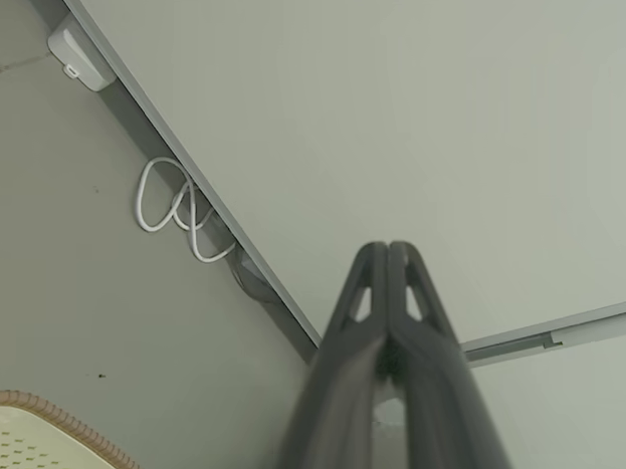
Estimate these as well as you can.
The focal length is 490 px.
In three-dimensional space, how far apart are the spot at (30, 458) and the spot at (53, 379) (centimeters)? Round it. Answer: 16
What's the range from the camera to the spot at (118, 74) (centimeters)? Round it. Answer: 75
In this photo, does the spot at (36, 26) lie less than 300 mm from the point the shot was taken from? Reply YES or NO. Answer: NO
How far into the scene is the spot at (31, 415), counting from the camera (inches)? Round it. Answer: 16
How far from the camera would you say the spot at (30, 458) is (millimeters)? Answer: 457
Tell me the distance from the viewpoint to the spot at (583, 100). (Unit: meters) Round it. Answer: 0.61
